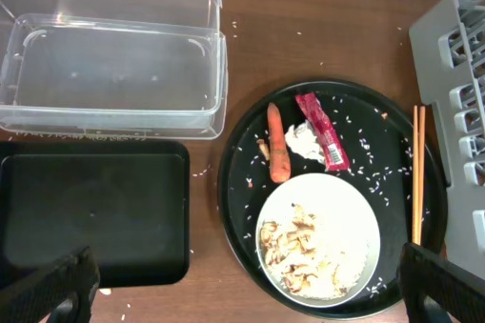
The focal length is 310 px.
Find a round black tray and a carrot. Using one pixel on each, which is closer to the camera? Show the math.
Round black tray: at (354, 104), depth ≈ 52.5 cm
Carrot: at (280, 159), depth ≈ 45.6 cm
Depths: 45.6 < 52.5
Closer to the camera: carrot
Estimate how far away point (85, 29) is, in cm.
48.6
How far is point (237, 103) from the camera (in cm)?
49.9
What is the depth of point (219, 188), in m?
0.448
